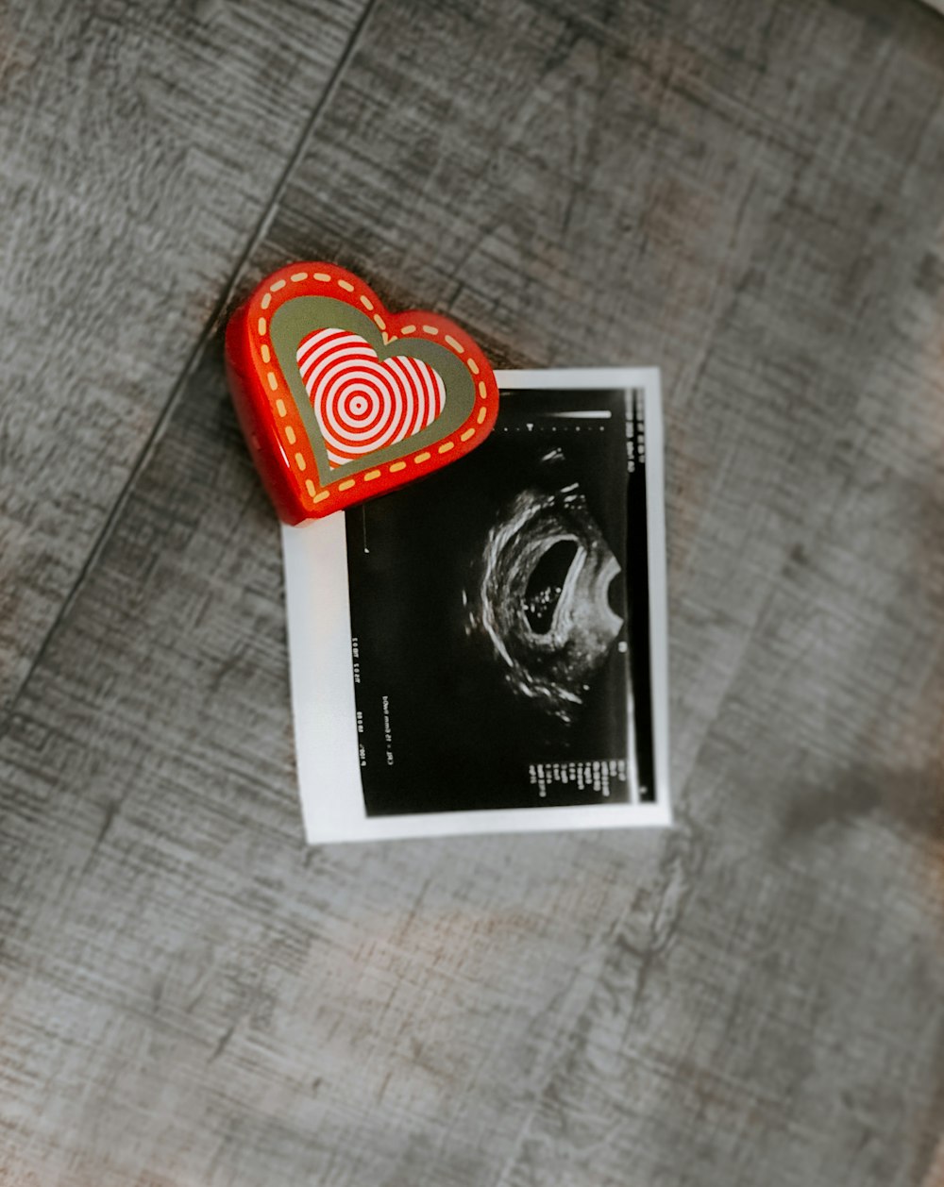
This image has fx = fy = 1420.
Okay, and how long is the ultrasound photo? -> about 10.4 centimetres
Before I do anything, I need to know how wide the red heart ornament is. -> about 6.1 centimetres
How wide does the hand have to open to take the ultrasound photo? -> about 7.4 centimetres
How far off is the ultrasound photo from whoever took this picture? -> about 34.0 centimetres
Say how far the ultrasound photo at pixel (508,617) is from the red heart ornament at pixel (349,391). -> about 6.7 centimetres
